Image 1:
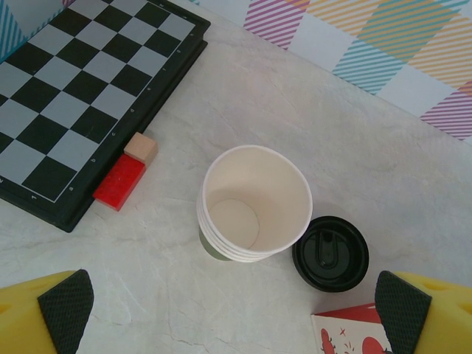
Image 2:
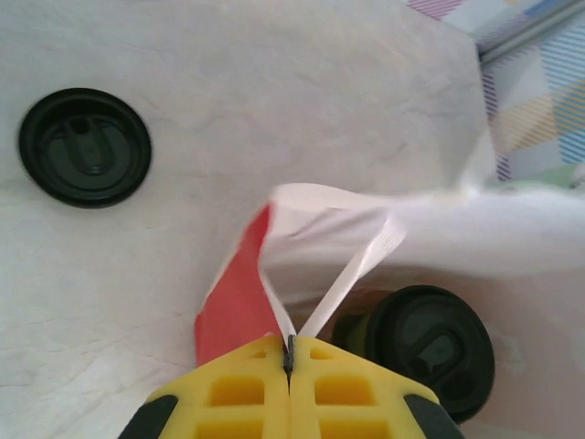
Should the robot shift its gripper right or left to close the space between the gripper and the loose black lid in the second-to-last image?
Right
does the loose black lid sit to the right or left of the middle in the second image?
Left
